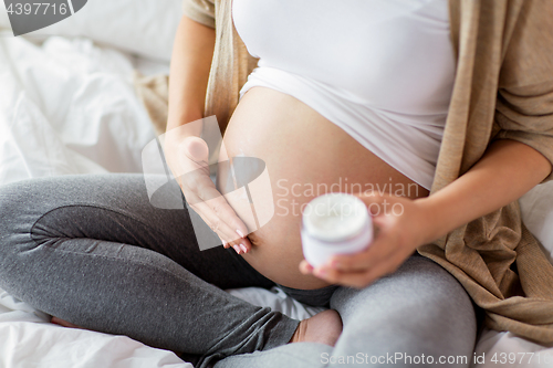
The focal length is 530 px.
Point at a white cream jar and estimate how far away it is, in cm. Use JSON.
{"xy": [334, 227], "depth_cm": 53.5}
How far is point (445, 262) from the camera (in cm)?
74.4
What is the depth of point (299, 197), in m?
0.73
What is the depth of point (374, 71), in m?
0.69
